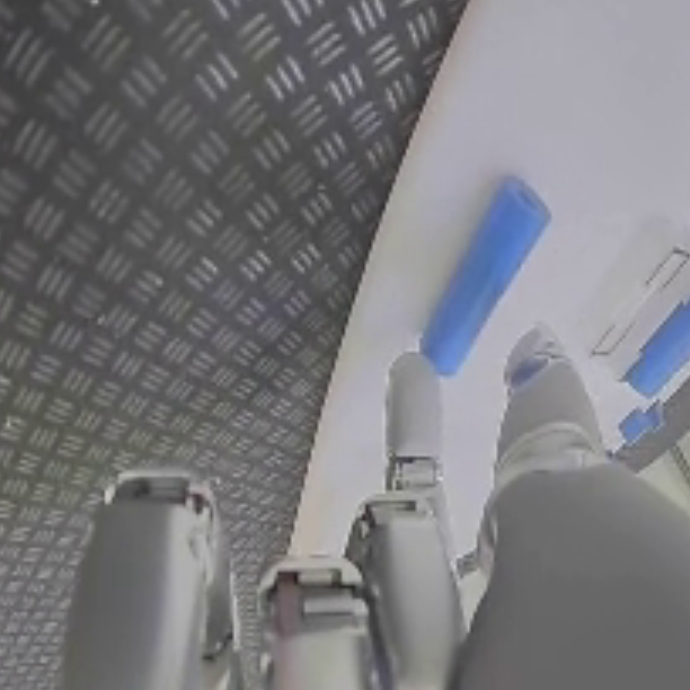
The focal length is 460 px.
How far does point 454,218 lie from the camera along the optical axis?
4.80 inches

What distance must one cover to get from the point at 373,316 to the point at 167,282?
2.25 inches

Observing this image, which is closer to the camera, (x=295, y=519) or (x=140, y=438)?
(x=140, y=438)

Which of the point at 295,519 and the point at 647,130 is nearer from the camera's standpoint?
the point at 647,130

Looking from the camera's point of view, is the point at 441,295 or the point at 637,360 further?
the point at 637,360

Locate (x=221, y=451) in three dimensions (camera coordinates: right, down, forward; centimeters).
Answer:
(-4.2, 2.7, 15.4)

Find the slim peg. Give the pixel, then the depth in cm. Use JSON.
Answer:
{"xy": [485, 275], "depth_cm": 12.5}

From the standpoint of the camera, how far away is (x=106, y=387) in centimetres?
11.8

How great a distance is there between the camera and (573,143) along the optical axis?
0.383 ft

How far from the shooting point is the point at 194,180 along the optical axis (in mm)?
96

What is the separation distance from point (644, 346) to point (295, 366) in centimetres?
17.4

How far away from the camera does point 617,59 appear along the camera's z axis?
10.1 centimetres

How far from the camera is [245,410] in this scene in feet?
0.483

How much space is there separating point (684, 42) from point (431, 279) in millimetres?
94

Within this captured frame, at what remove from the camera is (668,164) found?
0.431 feet

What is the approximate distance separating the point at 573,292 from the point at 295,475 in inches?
4.94

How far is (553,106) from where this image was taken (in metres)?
0.107

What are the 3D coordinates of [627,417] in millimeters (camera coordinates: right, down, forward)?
(207, 36, 292)
